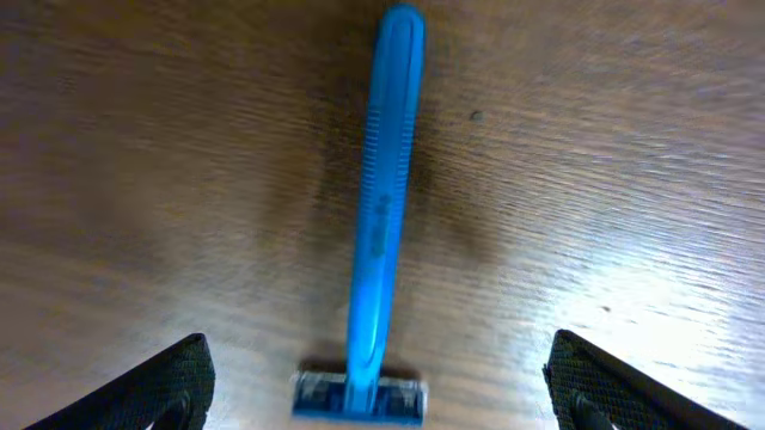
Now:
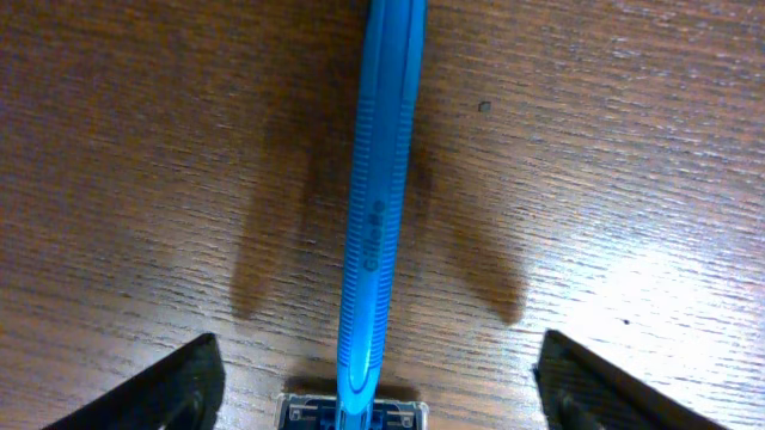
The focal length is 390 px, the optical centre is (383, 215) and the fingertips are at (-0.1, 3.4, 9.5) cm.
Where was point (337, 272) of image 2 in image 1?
[348, 262]
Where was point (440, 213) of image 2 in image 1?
[438, 208]
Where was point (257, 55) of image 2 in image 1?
[281, 72]
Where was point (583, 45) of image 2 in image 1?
[559, 64]
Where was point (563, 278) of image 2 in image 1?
[549, 268]
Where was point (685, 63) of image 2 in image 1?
[645, 80]
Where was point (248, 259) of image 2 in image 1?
[265, 249]
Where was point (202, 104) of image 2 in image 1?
[231, 112]
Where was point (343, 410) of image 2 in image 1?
[352, 385]
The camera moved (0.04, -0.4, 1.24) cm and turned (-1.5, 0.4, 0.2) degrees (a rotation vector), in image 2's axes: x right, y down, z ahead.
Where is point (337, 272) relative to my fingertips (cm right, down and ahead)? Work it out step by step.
Match in image 1: (348, 262)
Lens distortion: small
Without the rotation = (348, 262) rotated by (1.5, -0.4, -0.2) degrees = (346, 252)
Disparity in y = 252 - 272 = -20 px
Pixels from centre = 252 - 215 = 37 px
Depth = (focal length * move down - pixels from centre * move ahead) / disparity = (390 * (-0.4) - 37 * 1.24) / (-20) = (-156 - 45.88) / (-20) = -201.88 / (-20) = 10.1 cm
Right of the camera = (x - centre x) * depth / focal length = (337 - 383) * 10.1 / 390 = -1.2 cm
Down from the camera = (y - centre y) * depth / focal length = (272 - 215) * 10.1 / 390 = 1.5 cm
Offset = (right, down, depth) - fingertips = (-1.2, 1.5, 10.1) - (-0.1, 3.4, 9.5) = (-1.1, -1.9, 0.6) cm
Would the fingertips close on that exact spot? maybe
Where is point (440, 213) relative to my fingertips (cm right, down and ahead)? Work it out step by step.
Match in image 1: (438, 208)
Lens distortion: small
Without the rotation = (438, 208) rotated by (1.5, -0.4, -0.2) degrees = (435, 198)
Disparity in y = 198 - 213 = -15 px
Pixels from centre = 198 - 215 = -17 px
Depth = (focal length * move down - pixels from centre * move ahead) / disparity = (390 * (-0.4) - (-17) * 1.24) / (-15) = (-156 - (-21.08)) / (-15) = -134.92 / (-15) = 9.0 cm
Right of the camera = (x - centre x) * depth / focal length = (440 - 383) * 9.0 / 390 = 1.3 cm
Down from the camera = (y - centre y) * depth / focal length = (213 - 215) * 9.0 / 390 = 0.0 cm
Offset = (right, down, depth) - fingertips = (1.3, 0.0, 9.0) - (-0.1, 3.4, 9.5) = (1.4, -3.4, -0.5) cm
Would the fingertips close on that exact spot? no
